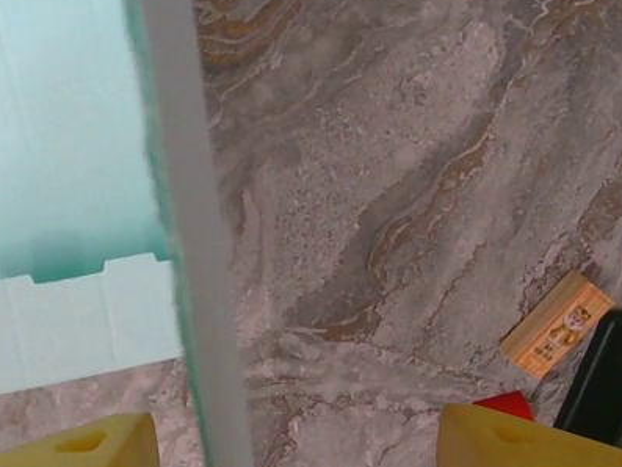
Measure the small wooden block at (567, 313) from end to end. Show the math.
Real size ~ 5.9 cm
Edge pixels: (518, 364), (595, 285)
Size in the image = sqrt((595 - 518)**2 + (364 - 285)**2) = 110 px
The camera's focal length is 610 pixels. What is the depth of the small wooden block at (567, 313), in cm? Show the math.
Depth = focal length * real size / size in the image = 610 * 5.9 / 110 = 32.7 cm
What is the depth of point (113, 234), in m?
0.255
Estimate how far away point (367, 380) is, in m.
0.330
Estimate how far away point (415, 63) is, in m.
0.258
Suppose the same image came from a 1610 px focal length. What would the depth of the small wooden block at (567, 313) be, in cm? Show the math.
Depth = focal length * real size / size in the image = 1610 * 5.9 / 110 = 86.4 cm
